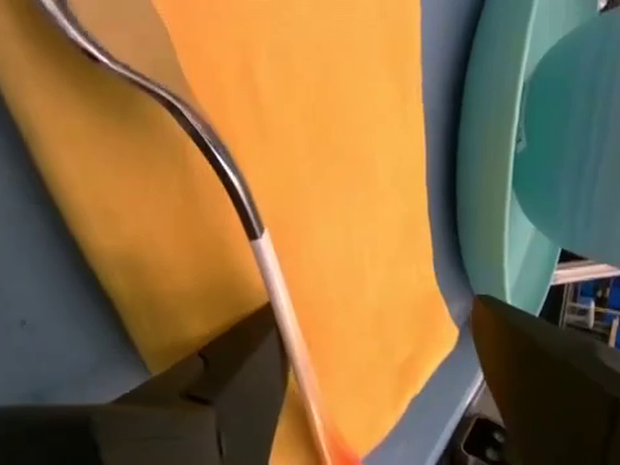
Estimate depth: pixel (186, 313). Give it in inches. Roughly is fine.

Its depth is about 4 inches.

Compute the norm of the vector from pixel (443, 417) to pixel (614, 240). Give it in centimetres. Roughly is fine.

My estimate is 14 centimetres.

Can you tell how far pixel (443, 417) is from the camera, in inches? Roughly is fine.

Somewhere near 10 inches.

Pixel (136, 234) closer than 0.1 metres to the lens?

Yes.

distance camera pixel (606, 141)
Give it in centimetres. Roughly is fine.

19 centimetres.

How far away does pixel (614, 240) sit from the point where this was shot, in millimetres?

195 millimetres.

